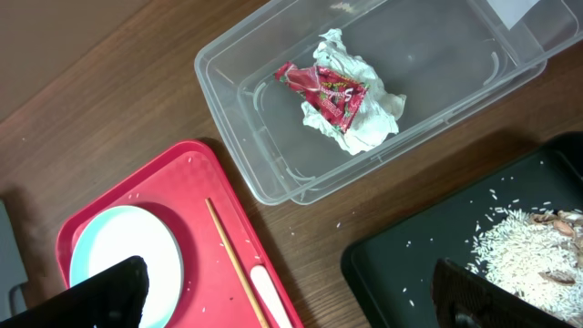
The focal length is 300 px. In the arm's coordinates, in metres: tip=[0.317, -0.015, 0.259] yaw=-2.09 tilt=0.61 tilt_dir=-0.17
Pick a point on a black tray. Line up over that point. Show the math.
Black tray: pixel (387, 267)
Going straight down, the gripper lands at: (342, 223)
Gap right in the picture ≈ 0.050 m
Gap up in the picture ≈ -0.047 m
Picture right, in the arm's axes = (cos(yaw), sin(yaw)) = (cos(-2.09), sin(-2.09)) = (-0.496, -0.868)
Picture up, in the arm's axes = (-sin(yaw), cos(yaw)) = (0.868, -0.496)
Move = gap right × picture right + gap up × picture up = 0.050 × (-0.496, -0.868) + (-0.047) × (0.868, -0.496) = (-0.066, -0.020) m
New position = tip + move = (0.317, -0.015) + (-0.066, -0.020) = (0.251, -0.035) m
Distance to move = √((-0.066)² + (-0.020)²) = 0.069 m
Already lined up (within 0.02 m)? 0.069 ≥ 0.02, so no
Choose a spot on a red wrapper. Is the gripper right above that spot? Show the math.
Red wrapper: pixel (332, 92)
Going straight down, the gripper lands at: (342, 223)
Gap right in the picture ≈ -0.004 m
Gap up in the picture ≈ 0.145 m
Picture right, in the arm's axes = (cos(yaw), sin(yaw)) = (cos(-2.09), sin(-2.09)) = (-0.496, -0.868)
Picture up, in the arm's axes = (-sin(yaw), cos(yaw)) = (0.868, -0.496)
Move = gap right × picture right + gap up × picture up = -0.004 × (-0.496, -0.868) + 0.145 × (0.868, -0.496) = (0.128, -0.068) m
New position = tip + move = (0.317, -0.015) + (0.128, -0.068) = (0.445, -0.083) m
Distance to move = √(0.128² + (-0.068)²) = 0.145 m
Lined up (within 0.02 m)? 0.145 ≥ 0.02, so no
